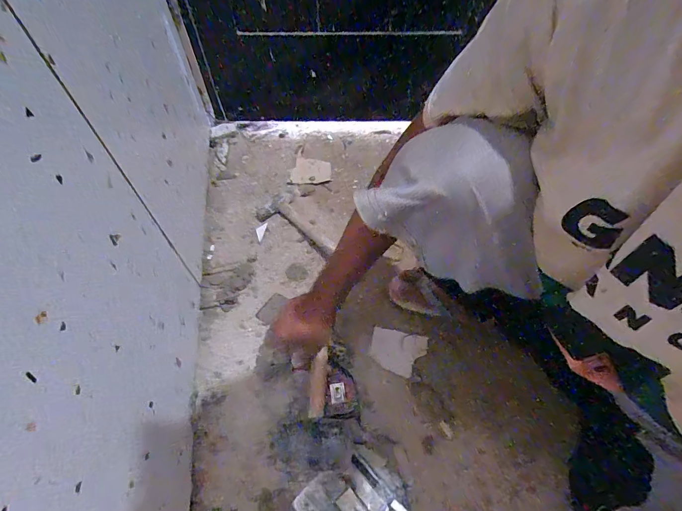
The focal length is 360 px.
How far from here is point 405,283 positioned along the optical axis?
67.9cm

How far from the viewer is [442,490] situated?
1.699 ft

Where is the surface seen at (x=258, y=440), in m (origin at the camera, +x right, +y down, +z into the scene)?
(-0.129, 0.288, 0.564)

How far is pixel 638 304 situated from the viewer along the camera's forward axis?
8.11 inches

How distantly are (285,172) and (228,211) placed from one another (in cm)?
18.4

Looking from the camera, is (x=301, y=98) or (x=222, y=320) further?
(x=301, y=98)

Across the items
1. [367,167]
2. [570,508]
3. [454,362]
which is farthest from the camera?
[367,167]

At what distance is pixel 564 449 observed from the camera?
20.46 inches

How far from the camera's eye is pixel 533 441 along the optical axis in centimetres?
53.5

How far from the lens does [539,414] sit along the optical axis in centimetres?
54.9

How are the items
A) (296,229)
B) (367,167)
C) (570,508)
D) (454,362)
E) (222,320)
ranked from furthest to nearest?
(367,167) → (296,229) → (222,320) → (454,362) → (570,508)

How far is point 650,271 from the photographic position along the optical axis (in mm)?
195

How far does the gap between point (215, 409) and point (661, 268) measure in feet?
1.974

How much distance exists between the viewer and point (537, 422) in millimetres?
545

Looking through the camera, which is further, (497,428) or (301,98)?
(301,98)

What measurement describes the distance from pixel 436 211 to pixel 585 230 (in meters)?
0.106

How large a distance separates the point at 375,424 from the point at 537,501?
0.790 feet

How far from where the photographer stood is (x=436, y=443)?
55.5 centimetres

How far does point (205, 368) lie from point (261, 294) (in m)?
0.168

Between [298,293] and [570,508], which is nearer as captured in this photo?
[570,508]

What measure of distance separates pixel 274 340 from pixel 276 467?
20.4cm

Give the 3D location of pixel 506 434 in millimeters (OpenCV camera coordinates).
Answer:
(252, 271, 548)

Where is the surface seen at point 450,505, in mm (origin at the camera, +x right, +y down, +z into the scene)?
(154, 352, 509)
